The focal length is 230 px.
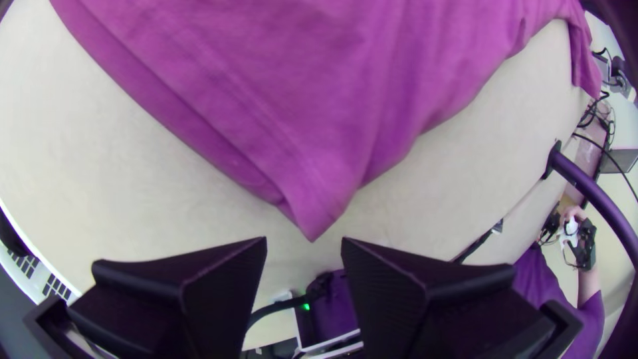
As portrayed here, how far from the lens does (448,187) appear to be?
0.150 m

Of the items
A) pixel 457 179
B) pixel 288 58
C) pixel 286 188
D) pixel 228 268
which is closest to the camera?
pixel 228 268

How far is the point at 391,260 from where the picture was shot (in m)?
0.063

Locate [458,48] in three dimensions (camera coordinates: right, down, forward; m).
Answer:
(0.091, -0.079, 0.094)

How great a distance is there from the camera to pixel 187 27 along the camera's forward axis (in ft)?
0.236

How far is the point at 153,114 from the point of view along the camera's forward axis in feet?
0.292

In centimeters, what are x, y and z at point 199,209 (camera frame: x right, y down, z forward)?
(-6.0, 1.5, 12.2)

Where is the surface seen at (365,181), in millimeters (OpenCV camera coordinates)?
(35, -1, 125)

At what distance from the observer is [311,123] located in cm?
10.7

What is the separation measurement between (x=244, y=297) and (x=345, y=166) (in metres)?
0.077

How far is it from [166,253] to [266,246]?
86 mm

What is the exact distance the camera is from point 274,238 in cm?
14.4

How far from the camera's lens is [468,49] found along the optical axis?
94 millimetres

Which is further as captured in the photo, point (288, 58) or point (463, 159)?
point (463, 159)

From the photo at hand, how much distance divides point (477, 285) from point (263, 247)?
0.089m

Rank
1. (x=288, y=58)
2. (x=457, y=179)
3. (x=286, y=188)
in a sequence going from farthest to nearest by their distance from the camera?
1. (x=457, y=179)
2. (x=286, y=188)
3. (x=288, y=58)

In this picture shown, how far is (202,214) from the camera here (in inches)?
4.89

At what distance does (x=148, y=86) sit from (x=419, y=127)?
0.139 meters

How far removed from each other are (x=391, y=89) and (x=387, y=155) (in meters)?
0.035

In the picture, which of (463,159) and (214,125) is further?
(463,159)

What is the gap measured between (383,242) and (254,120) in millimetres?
131

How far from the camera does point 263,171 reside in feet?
0.371

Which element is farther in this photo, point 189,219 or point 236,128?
point 189,219
